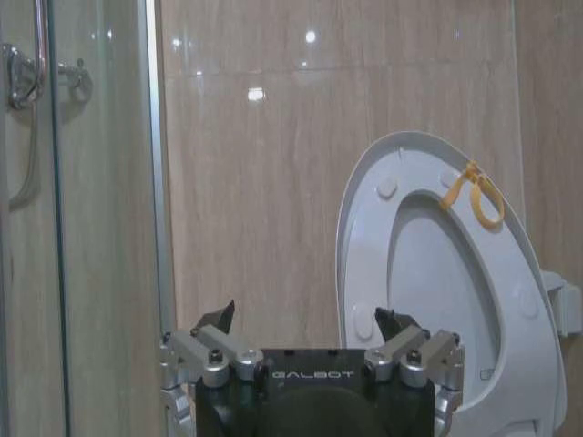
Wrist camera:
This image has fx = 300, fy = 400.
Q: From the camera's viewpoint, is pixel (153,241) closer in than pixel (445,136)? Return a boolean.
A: true
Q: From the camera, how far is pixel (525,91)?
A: 34.7 inches
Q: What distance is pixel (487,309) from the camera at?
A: 22.2 inches
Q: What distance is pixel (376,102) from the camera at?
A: 34.5 inches
